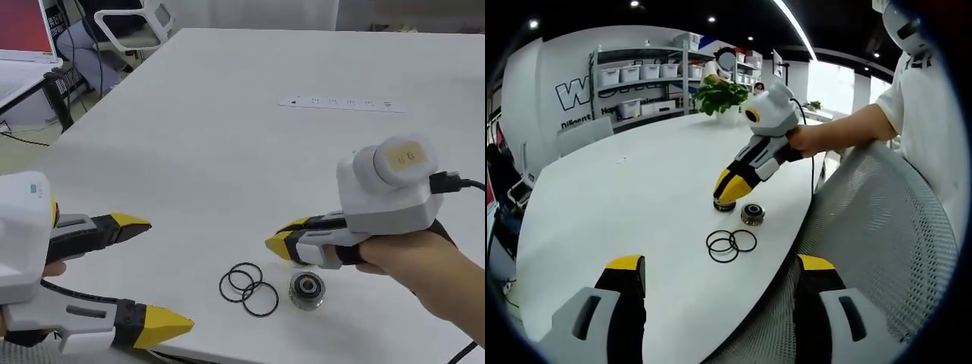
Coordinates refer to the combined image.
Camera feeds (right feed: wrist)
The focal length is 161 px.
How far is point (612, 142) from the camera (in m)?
0.735
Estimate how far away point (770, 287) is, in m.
0.176
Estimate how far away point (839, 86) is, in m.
3.489
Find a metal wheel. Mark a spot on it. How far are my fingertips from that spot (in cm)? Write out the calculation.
Where the fingertips would meet: pixel (730, 260), depth ≈ 11.6 cm
Metal wheel: pixel (752, 213), depth ≈ 26.2 cm
Forward = object depth - fingertip depth = 26.2 - 11.6 = 14.6 cm
Right of the fingertips ≈ 4.0 cm
Down from the fingertips ≈ -1.1 cm
Distance = √(forward² + right² + down²) = √(14.6² + 4.0² + (-1.1)²) = 15.2 cm
